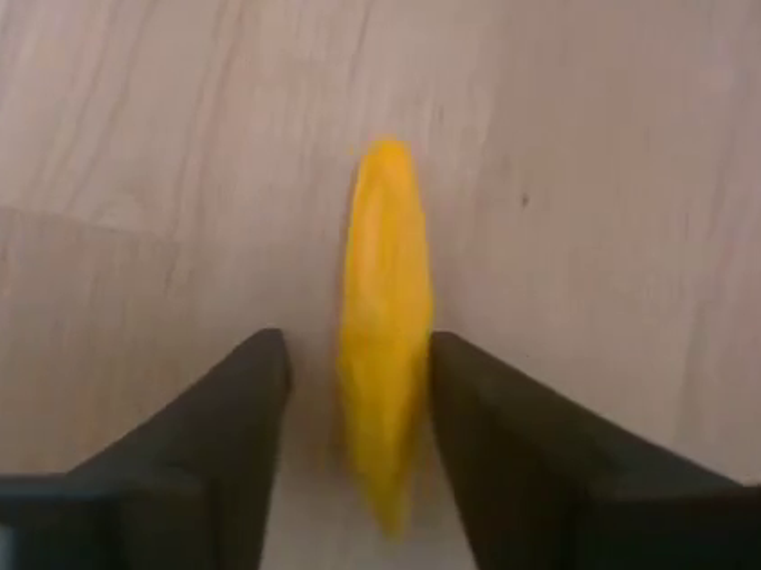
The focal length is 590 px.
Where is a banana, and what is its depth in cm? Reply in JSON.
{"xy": [385, 321], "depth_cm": 9.7}
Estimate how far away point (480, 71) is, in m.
0.11
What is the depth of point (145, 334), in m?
0.10
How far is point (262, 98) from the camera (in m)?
0.11
